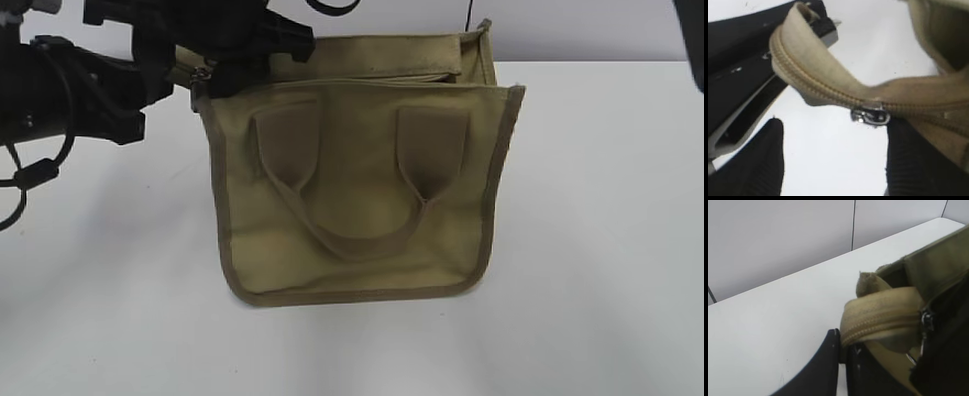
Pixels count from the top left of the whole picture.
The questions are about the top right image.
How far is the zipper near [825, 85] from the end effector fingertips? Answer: The fingertips are 1.1in from the zipper near [825, 85].
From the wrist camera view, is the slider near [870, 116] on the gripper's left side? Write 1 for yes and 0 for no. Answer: 0
